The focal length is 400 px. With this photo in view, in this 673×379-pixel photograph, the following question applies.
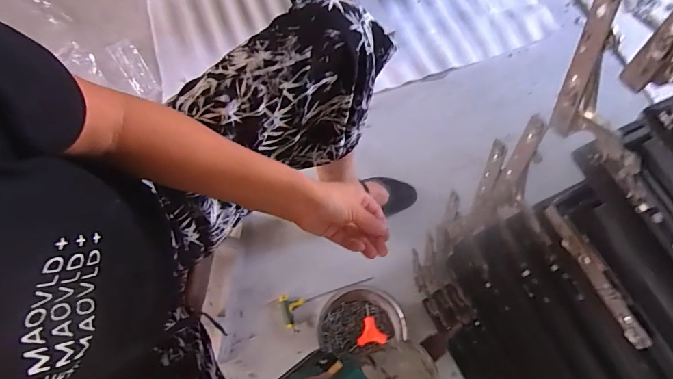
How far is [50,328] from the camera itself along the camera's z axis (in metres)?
0.259

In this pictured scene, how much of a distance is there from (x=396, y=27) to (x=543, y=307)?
0.872 meters

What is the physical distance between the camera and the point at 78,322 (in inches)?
10.87

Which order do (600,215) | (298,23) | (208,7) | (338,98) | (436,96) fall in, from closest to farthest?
(600,215), (298,23), (338,98), (436,96), (208,7)

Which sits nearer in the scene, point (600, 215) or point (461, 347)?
point (600, 215)

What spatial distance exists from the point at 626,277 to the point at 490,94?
78.1 centimetres

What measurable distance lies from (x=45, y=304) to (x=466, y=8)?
1265 mm

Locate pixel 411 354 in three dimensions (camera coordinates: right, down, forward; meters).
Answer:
(0.052, 0.114, 0.279)

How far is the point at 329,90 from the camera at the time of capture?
0.537 meters

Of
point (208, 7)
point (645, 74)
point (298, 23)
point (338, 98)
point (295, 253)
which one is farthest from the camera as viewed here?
point (208, 7)

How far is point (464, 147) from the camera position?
0.999 meters

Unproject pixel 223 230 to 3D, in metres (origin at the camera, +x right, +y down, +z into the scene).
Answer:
(-0.161, 0.059, 0.574)

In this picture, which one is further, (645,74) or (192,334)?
(192,334)

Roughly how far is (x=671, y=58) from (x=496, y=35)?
0.964 meters

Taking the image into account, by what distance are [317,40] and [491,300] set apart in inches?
17.16

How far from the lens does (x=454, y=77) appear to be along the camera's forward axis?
109.6 centimetres

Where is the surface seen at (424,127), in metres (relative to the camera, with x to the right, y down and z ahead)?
(0.225, -0.158, 1.034)

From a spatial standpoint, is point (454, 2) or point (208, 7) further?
point (208, 7)

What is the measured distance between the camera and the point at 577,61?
1.087 ft

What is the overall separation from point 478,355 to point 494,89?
2.227 ft

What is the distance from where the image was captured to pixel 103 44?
108.6 centimetres

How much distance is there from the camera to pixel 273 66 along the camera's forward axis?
498mm

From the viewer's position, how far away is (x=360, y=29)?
0.518m
